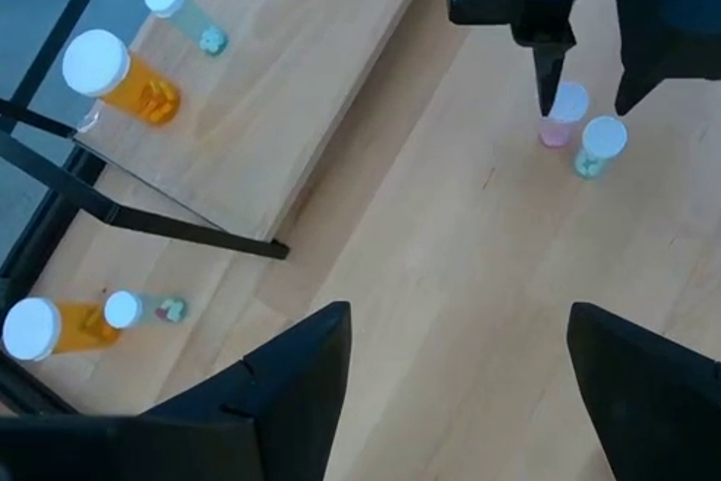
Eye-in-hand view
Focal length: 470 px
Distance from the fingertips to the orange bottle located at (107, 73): 13 in.
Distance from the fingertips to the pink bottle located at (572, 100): 10 in.
